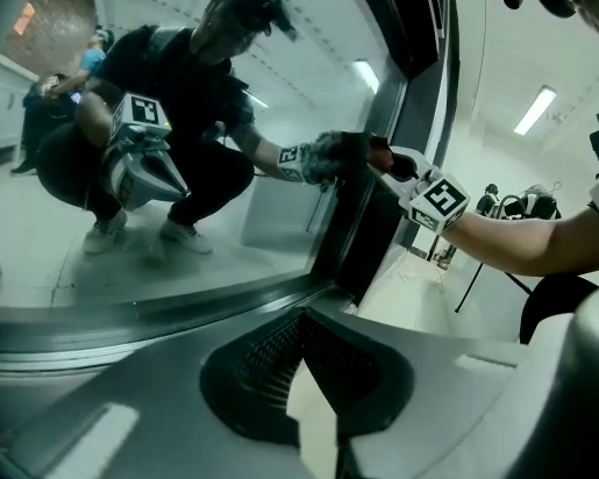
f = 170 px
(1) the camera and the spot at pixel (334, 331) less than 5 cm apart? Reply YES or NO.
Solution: NO
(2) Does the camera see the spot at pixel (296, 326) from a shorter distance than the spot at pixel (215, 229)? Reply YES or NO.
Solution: YES
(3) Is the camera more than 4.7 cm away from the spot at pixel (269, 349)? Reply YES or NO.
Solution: YES
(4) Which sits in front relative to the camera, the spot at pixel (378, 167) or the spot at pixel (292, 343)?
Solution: The spot at pixel (292, 343) sits closer.
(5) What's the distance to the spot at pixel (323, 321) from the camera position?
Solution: Somewhere near 8.9 cm.
